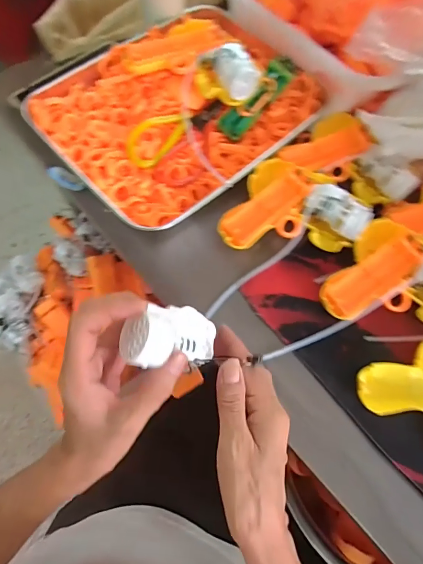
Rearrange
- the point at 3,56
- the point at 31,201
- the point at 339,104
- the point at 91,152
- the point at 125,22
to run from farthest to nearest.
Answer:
1. the point at 3,56
2. the point at 31,201
3. the point at 125,22
4. the point at 339,104
5. the point at 91,152

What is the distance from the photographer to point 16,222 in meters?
1.20

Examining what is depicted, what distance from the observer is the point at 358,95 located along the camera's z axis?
0.46 metres

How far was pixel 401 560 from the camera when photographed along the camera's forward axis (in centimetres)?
30.9

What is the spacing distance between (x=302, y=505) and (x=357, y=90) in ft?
1.73

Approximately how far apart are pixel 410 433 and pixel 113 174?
15.25 inches

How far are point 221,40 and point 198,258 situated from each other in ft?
0.85

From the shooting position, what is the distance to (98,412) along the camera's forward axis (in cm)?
24.3

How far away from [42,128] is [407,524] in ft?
1.75

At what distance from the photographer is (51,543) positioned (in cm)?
35.7

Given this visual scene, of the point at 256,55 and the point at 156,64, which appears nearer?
the point at 156,64

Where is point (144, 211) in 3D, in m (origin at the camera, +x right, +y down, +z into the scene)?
(-0.070, -0.074, 0.390)

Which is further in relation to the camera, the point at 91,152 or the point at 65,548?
the point at 91,152

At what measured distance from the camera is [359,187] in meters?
0.44

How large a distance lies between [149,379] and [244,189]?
0.26 meters

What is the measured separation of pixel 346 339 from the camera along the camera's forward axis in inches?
14.76

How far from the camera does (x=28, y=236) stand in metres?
1.22

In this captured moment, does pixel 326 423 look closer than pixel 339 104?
Yes

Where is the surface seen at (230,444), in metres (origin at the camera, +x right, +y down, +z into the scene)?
(0.013, 0.107, 0.247)

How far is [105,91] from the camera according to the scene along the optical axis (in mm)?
454

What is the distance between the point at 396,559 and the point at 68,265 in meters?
0.51

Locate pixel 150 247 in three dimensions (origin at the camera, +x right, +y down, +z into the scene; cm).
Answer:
(-6.8, -3.8, 41.4)

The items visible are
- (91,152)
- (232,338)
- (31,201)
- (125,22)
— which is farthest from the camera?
(31,201)
